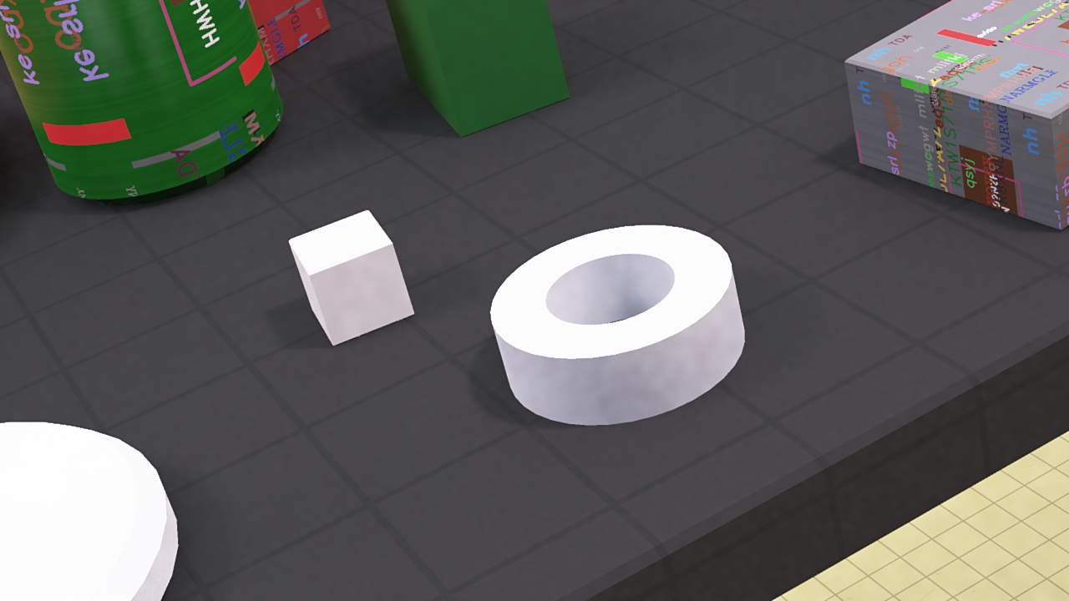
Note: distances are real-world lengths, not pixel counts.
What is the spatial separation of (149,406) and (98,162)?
12.9 cm

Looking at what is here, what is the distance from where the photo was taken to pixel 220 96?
56.3 centimetres

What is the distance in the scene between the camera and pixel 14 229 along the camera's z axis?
22.90 inches

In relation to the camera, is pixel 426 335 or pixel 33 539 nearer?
pixel 33 539

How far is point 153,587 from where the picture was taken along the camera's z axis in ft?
1.240

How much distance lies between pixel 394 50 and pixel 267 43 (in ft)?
0.162

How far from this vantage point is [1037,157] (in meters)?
0.427

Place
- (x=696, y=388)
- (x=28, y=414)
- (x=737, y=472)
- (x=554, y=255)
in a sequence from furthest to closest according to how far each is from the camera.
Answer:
1. (x=28, y=414)
2. (x=554, y=255)
3. (x=696, y=388)
4. (x=737, y=472)

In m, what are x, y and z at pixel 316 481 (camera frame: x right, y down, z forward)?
(-0.052, 0.043, 0.415)

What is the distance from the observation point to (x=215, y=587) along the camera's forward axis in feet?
1.275

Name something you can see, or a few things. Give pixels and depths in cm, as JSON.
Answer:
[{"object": "cube", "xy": [352, 277], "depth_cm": 46.0}]

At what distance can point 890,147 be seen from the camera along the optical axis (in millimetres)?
471

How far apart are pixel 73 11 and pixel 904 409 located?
29.0 centimetres

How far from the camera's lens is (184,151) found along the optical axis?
1.844 feet

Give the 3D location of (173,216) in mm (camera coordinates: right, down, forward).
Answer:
(-116, -27, 561)

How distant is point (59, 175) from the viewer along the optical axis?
57.9 centimetres

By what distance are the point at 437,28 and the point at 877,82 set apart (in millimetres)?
148
